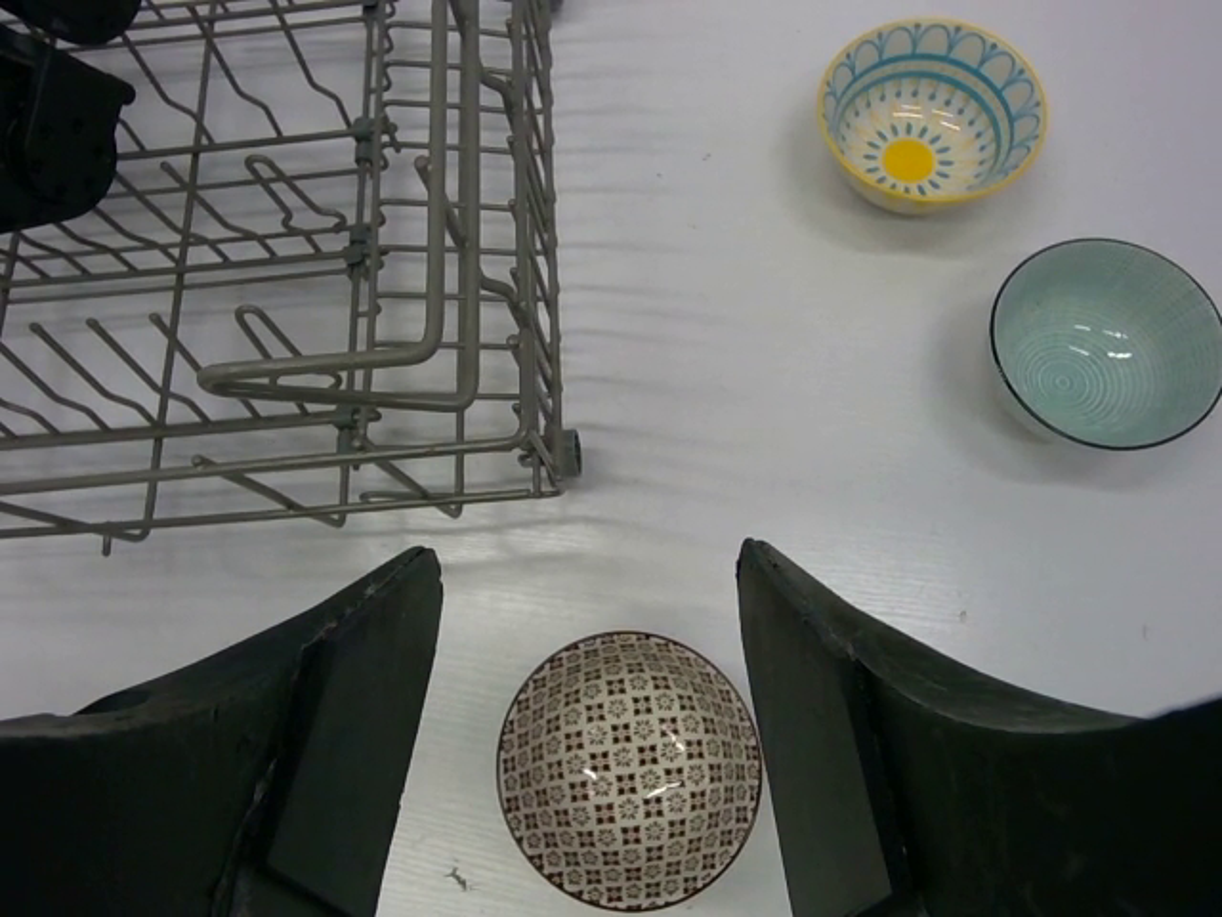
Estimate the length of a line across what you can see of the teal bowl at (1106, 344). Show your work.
True span ~ 10.5 cm
Opposite edges: (1105, 239), (1105, 447)
Span in the image = 447 - 239 = 208 px
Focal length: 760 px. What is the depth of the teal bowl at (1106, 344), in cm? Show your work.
Distance = focal length * true span / span in the image = 760 * 10.5 / 208 = 38.4 cm
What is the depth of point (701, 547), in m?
0.412
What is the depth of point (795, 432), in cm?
42.4
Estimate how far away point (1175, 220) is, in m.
0.438
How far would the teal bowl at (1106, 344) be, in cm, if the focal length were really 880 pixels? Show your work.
Distance = focal length * true span / span in the image = 880 * 10.5 / 208 = 44.4 cm
